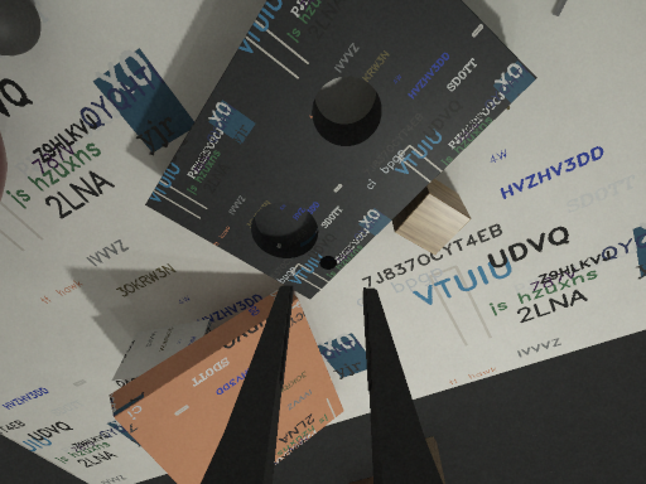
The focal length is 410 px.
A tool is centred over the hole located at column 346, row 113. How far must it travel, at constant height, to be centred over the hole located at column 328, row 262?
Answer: approximately 11.0 cm
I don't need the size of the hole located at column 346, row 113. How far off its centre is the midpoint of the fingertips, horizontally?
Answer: approximately 2.7 cm
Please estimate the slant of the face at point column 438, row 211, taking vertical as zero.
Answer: approximately 90°
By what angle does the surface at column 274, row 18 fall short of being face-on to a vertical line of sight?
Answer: approximately 0°
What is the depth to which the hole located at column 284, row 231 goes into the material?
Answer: approximately 1.7 cm
